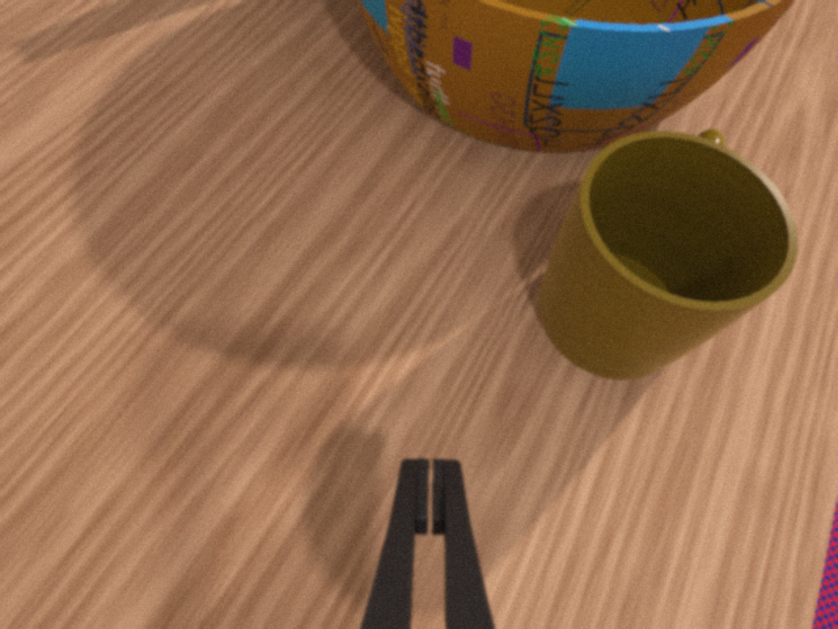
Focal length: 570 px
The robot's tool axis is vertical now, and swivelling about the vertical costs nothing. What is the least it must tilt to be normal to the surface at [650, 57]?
roughly 87 degrees
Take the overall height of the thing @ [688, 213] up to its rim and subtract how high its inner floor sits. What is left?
roughly 3 in
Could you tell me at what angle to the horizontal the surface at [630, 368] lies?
roughly 85 degrees
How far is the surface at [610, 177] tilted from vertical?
roughly 1 degree
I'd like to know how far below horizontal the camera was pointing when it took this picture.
roughly 63 degrees
